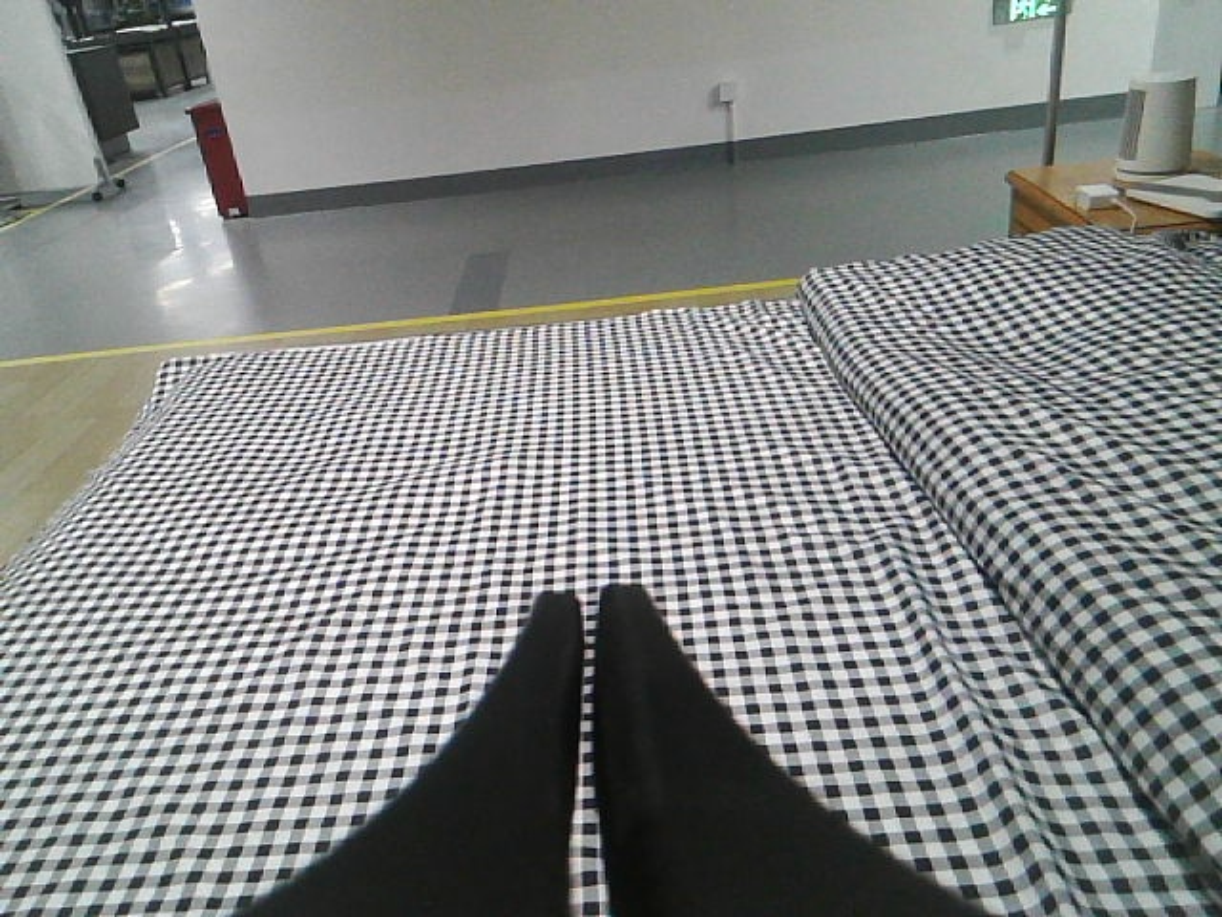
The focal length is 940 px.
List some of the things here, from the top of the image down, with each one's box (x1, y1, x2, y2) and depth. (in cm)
- white cylindrical container: [1117, 73, 1195, 178], 172.0 cm
- wooden cabinet: [1006, 151, 1222, 235], 182.0 cm

